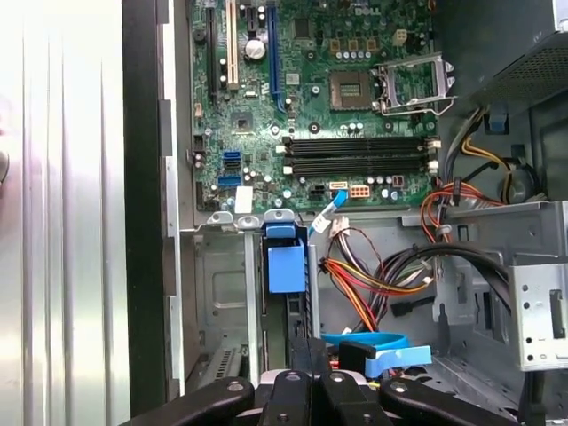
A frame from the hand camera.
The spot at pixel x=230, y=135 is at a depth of 34.9 centimetres.
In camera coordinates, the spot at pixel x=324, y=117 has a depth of 35.5 centimetres.
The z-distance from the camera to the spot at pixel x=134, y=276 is 18.4 centimetres.
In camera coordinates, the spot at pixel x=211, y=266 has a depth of 35.6 centimetres.
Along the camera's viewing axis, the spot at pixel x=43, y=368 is 34.6 centimetres out.
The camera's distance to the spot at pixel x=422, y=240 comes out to 36.4 centimetres.
